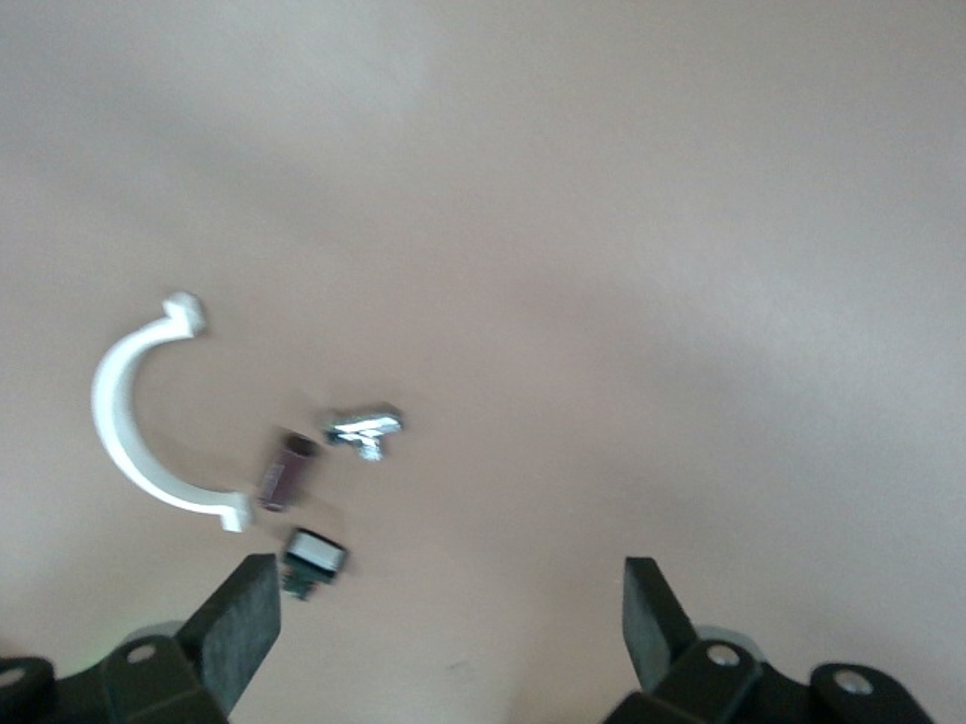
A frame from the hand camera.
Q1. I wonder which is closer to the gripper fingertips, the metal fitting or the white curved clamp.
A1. metal fitting

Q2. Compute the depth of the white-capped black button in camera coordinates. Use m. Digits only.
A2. 0.493

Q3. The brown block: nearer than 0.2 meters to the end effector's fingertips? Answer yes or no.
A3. no

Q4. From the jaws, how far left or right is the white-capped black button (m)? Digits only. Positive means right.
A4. -0.136

